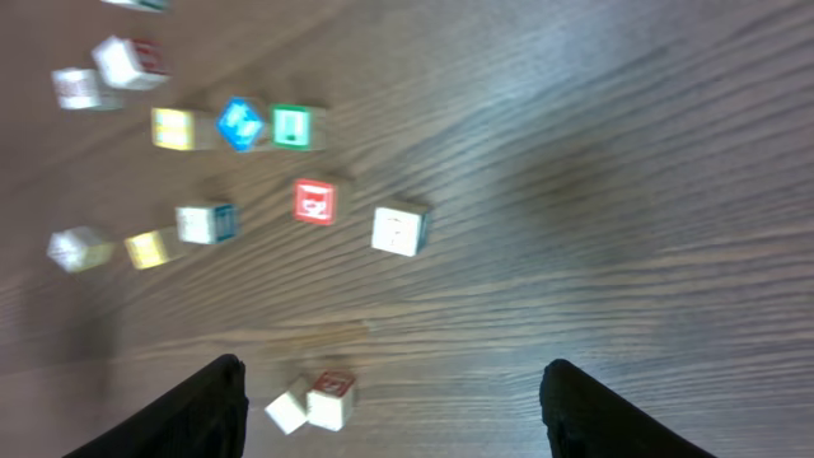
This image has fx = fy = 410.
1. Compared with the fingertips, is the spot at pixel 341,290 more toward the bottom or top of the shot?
Top
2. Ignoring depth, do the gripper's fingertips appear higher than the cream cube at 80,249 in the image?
No
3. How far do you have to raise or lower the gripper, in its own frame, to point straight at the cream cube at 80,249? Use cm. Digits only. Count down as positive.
11.3
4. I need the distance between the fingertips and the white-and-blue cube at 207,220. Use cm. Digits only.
29.0
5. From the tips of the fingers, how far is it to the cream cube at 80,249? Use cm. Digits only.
43.4
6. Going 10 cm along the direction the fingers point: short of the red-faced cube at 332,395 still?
Yes
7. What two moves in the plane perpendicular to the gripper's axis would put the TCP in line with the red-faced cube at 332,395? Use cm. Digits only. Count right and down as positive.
[-5.9, 19.4]
